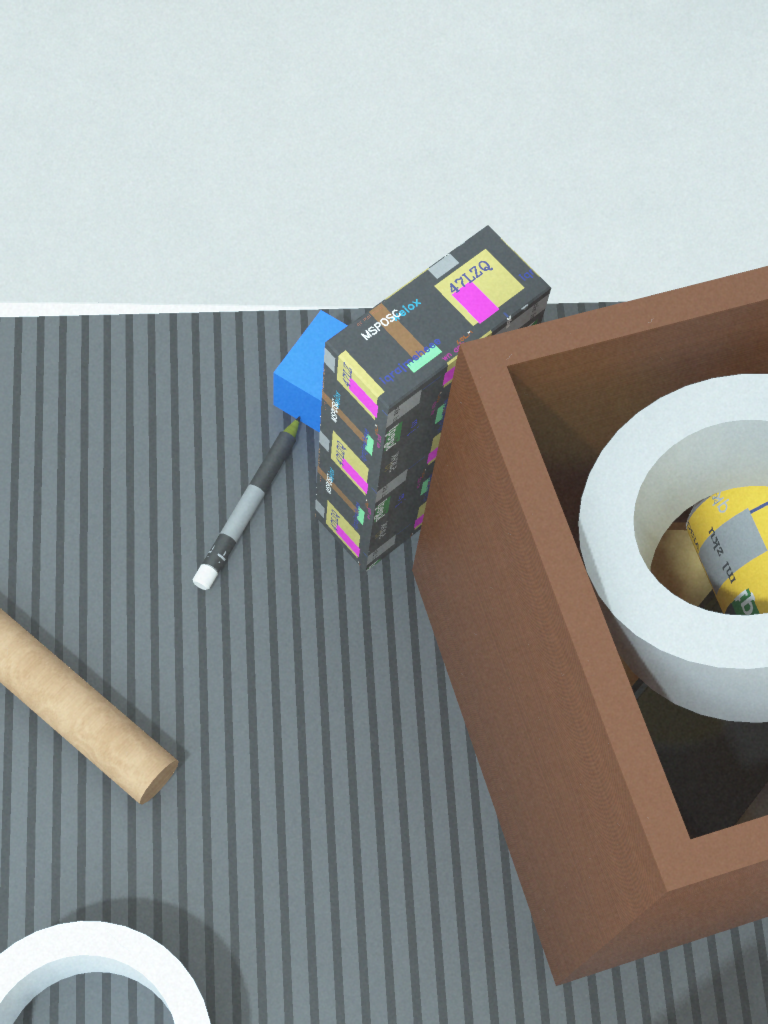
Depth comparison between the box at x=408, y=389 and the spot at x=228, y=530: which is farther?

The spot at x=228, y=530.

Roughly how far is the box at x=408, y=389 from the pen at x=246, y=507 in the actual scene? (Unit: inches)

6.9 inches.

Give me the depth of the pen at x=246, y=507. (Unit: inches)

30.9 inches.

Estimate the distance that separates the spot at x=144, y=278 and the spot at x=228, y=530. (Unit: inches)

40.6 inches.

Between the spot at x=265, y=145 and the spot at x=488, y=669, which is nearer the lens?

The spot at x=488, y=669.

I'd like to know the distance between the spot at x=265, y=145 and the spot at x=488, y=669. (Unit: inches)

49.6 inches.

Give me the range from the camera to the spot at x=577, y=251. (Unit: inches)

71.1 inches.

